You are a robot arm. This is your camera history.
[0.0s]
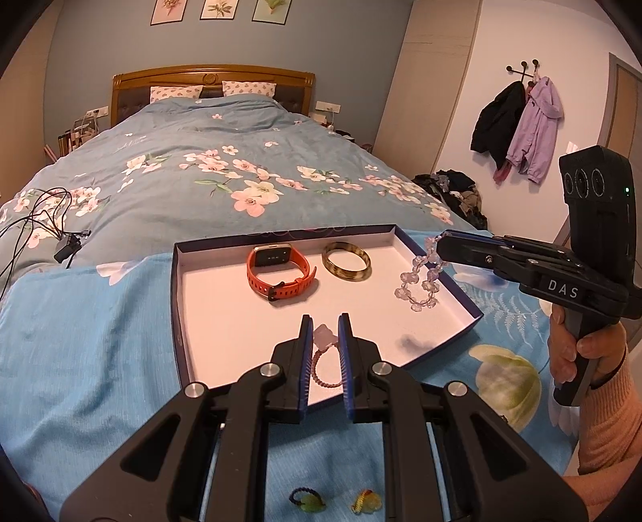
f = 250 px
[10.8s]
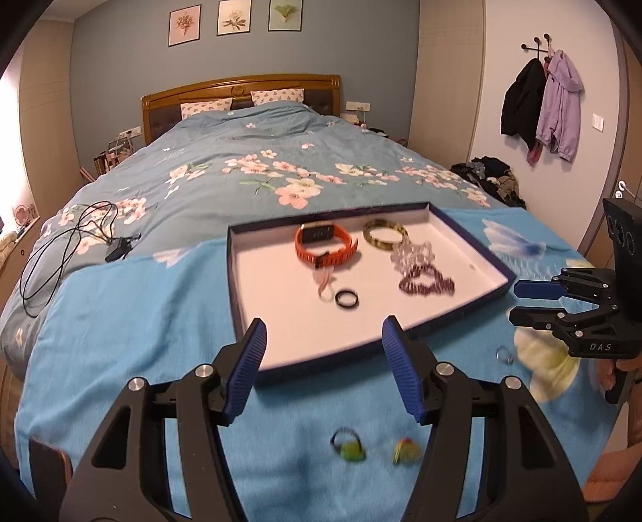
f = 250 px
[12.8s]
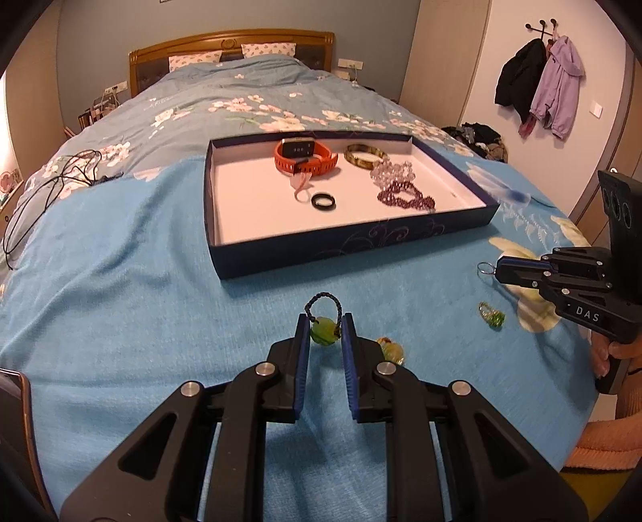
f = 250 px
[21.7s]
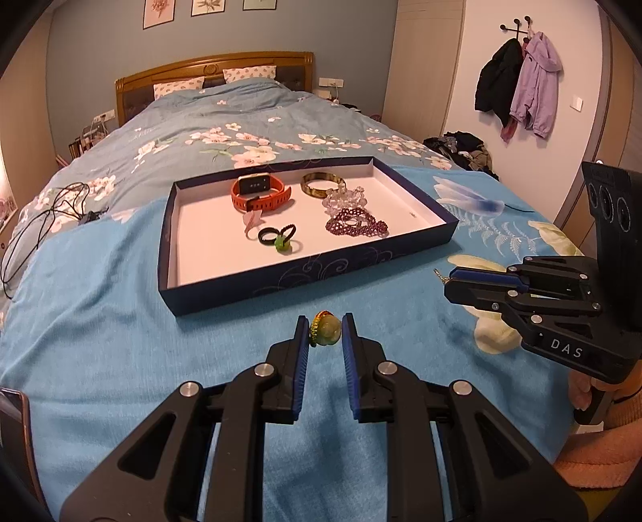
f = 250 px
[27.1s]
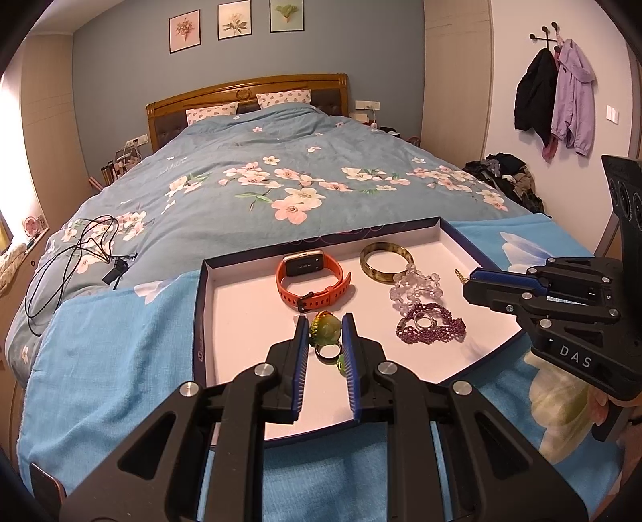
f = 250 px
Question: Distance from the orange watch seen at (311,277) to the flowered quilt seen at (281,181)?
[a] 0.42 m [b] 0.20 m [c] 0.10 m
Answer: a

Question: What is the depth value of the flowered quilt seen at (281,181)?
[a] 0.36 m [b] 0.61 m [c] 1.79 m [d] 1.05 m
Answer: b

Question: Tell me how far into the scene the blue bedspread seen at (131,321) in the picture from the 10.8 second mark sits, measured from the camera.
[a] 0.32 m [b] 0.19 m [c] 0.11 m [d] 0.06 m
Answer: b

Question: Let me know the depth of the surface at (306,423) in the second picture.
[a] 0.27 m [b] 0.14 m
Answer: b

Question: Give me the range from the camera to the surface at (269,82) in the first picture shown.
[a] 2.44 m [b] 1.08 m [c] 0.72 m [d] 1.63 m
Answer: d

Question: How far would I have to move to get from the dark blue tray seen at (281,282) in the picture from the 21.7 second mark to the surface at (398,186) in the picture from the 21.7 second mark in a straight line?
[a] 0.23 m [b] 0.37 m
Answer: a

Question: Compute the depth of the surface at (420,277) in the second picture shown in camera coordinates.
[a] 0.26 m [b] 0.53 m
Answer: a

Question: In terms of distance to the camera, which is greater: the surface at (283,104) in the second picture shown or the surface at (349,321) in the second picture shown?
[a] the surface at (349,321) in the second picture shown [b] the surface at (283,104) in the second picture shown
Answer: b

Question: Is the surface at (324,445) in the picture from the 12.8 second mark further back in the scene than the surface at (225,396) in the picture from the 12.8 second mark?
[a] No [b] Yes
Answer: b

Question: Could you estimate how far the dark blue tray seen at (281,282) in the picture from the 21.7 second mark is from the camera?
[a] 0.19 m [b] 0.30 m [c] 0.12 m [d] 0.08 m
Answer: a

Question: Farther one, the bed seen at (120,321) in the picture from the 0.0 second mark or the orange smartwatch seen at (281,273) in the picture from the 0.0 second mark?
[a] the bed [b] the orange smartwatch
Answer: b

